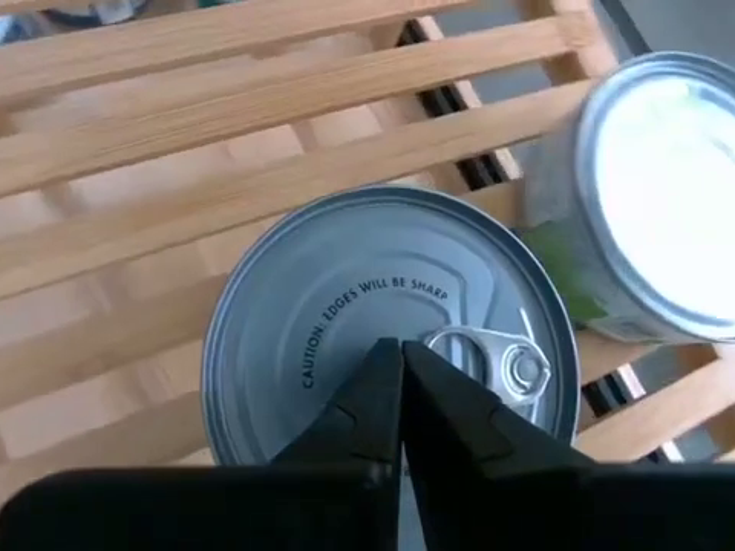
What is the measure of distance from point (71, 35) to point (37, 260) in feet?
0.214

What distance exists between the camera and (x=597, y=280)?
14.0cm

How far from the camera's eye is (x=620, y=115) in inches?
5.56

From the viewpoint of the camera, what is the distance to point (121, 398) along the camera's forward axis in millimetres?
121

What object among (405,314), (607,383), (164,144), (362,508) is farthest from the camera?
(607,383)

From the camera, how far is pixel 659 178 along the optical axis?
0.461 ft

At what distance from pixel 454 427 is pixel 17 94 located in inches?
5.50

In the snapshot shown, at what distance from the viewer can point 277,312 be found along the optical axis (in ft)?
0.355

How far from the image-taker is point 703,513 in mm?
36

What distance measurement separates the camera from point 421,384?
0.083 m

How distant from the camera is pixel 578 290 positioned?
0.485 feet

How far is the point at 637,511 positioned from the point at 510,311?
0.084 meters

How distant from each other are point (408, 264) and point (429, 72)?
0.077 m

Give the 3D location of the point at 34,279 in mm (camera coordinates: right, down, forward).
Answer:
(-82, 1, 120)

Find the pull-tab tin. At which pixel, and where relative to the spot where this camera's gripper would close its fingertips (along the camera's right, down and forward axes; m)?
(380, 331), offset (-0.006, -0.006, 0.002)

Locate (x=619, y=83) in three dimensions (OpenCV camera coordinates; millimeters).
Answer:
(72, -55, 143)

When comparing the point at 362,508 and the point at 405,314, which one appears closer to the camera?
the point at 362,508

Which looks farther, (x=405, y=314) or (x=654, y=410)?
(x=654, y=410)
